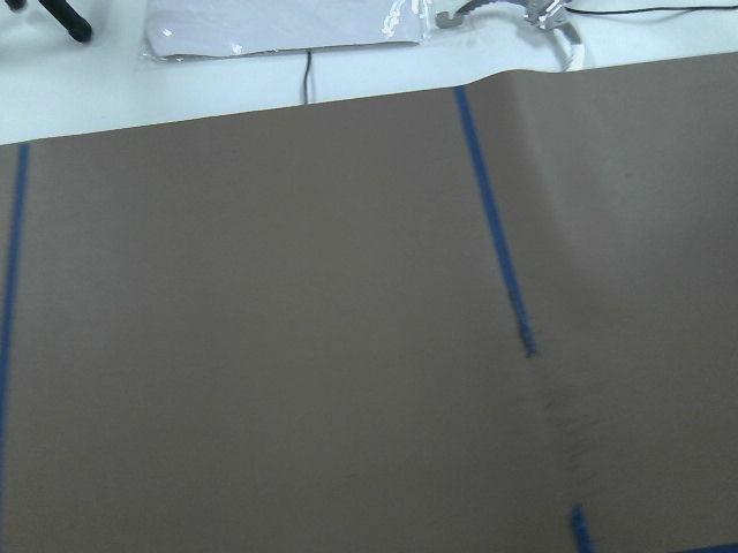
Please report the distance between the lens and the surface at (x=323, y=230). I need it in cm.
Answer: Approximately 47.4 cm.
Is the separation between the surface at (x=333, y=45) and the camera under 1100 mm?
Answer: Yes.
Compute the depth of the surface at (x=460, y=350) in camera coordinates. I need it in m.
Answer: Approximately 0.421 m.
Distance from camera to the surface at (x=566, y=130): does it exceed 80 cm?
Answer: No.
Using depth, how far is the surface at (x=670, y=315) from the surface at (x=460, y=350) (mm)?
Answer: Approximately 160 mm.
